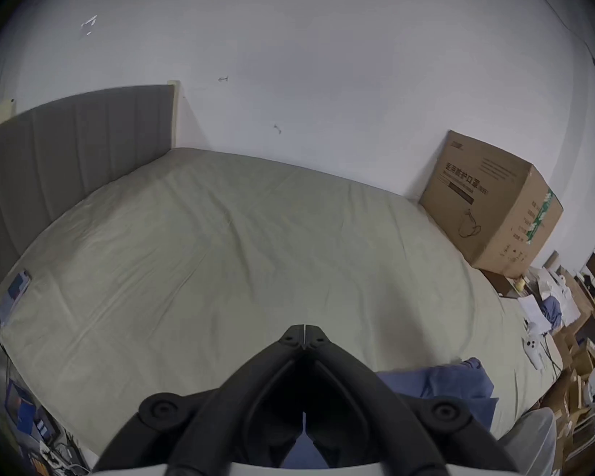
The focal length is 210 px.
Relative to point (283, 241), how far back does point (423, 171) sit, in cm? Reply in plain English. It's 54.1 centimetres farther away.
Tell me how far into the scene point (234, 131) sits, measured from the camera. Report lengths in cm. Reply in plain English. About 96.8 centimetres from the camera.
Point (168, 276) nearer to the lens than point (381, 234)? yes
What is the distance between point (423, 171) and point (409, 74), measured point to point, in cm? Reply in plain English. Best guess: 57.6 centimetres.
